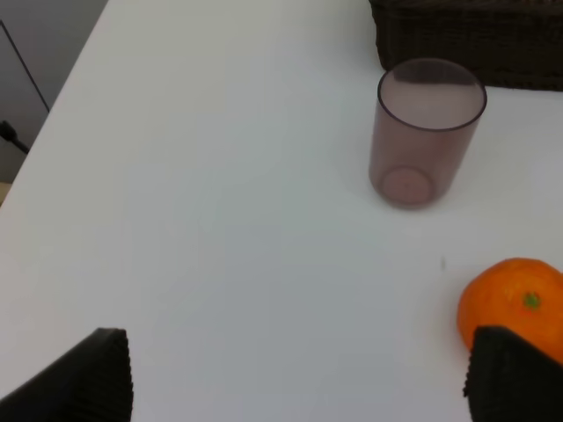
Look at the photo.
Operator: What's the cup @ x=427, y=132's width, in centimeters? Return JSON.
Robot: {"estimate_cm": 6.9}
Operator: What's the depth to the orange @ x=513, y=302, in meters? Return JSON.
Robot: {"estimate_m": 0.317}
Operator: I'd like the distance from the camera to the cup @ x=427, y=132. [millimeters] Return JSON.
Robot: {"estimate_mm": 336}
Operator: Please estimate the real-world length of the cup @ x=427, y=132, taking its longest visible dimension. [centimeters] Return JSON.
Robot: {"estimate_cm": 11.1}
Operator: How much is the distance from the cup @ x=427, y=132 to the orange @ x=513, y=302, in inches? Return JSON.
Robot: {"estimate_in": 4.5}
